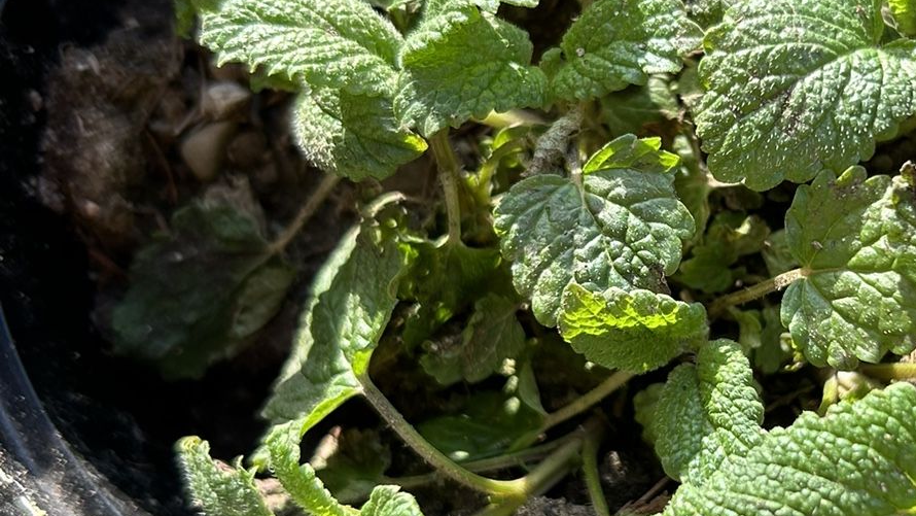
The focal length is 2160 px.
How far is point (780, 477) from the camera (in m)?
0.293
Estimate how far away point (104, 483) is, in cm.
34.0
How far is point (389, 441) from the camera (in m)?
0.350
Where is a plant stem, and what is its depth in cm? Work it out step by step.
Location: (431, 449)
Edges: (356, 380), (517, 505)
Apparent size = √((517 − 356)² + (505 − 380)²) = 204 px
Real size ≈ 3.1 cm
Distance = focal length × real size ÷ apparent size = 2160 × 3.1 ÷ 204 = 32.8 cm
